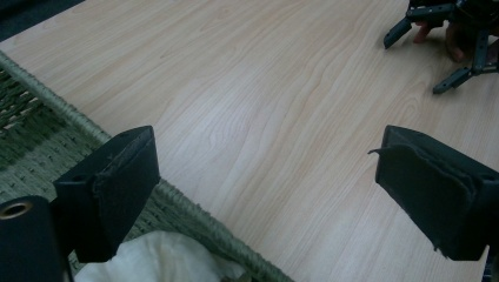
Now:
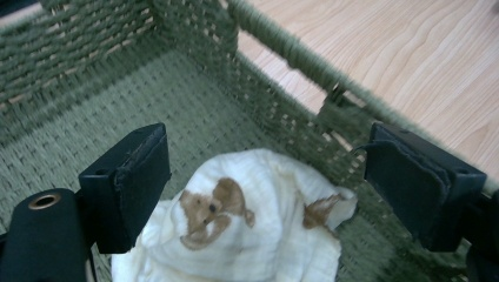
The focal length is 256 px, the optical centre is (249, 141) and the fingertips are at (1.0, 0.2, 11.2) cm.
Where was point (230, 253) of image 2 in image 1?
out of view
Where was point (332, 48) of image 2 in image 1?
[233, 101]
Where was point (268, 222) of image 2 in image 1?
out of view
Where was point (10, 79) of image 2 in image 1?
out of view
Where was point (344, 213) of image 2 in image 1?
out of view
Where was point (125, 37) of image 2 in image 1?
[6, 121]
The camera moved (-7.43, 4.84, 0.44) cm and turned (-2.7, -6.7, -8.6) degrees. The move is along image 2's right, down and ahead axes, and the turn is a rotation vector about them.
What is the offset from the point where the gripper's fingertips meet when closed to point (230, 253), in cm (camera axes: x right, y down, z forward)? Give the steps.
Same point in image 1: out of view, so can't triangulate
Estimated depth: about 17.1 cm
Right of the camera = (x - centre x) * depth / focal length = (230 - 249) * 17.1 / 256 = -1.3 cm
Down from the camera = (y - centre y) * depth / focal length = (253 - 141) * 17.1 / 256 = 7.5 cm
Offset = (right, down, depth) - fingertips = (-1.3, 7.5, 17.1) - (1.0, 0.2, 11.2) = (-2.3, 7.3, 5.9) cm
Would closing now pinch that exact spot? no
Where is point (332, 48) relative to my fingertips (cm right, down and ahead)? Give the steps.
Same point in image 1: (233, 101)
Lens distortion: small
Corrected for the turn = (233, 101) rotated by (2.7, 6.7, 8.6) degrees = (270, 89)
Parallax in x = 270 - 332 = -62 px
Pixels from centre = 270 - 249 = 21 px
Depth = (focal length * move right - pixels from centre * move ahead) / parallax = (256 * (-7.43) - 21 * 0.44) / (-62) = (-1902.08 - 9.24) / (-62) = -1911.32 / (-62) = 30.8 cm
Right of the camera = (x - centre x) * depth / focal length = (332 - 249) * 30.8 / 256 = 10.0 cm
Down from the camera = (y - centre y) * depth / focal length = (48 - 141) * 30.8 / 256 = -11.2 cm
Offset = (right, down, depth) - fingertips = (10.0, -11.2, 30.8) - (1.0, 0.2, 11.2) = (9.0, -11.4, 19.6) cm
Would closing now pinch that exact spot? no
